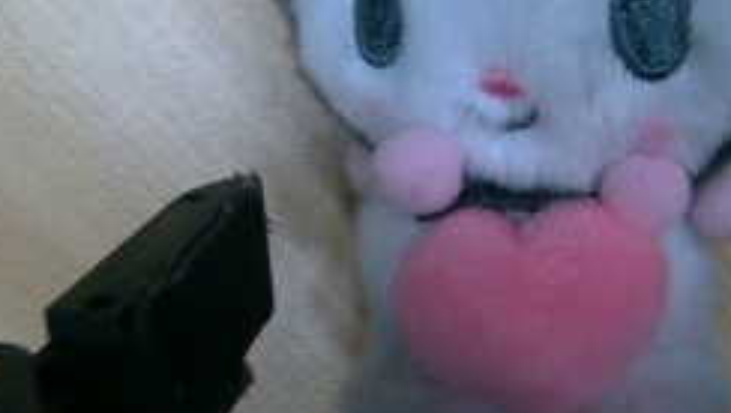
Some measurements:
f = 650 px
### Can you estimate how far the small plush doll seen at (540,40) is from the point at (687,336) in cm?
4.1

### For this image, is the small plush doll seen at (540,40) less than 10 cm away from the camera? (yes/no)
yes

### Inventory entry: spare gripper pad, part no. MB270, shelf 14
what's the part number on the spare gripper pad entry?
MB270

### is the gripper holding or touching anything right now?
No, nothing that I can see

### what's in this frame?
A white plush toy with a pink heart on its front lies on a light wood-like surface, with a black gripper finger at the lower left.

### What's the distance to the point at (687,336) from the camera position in cm?
7.5

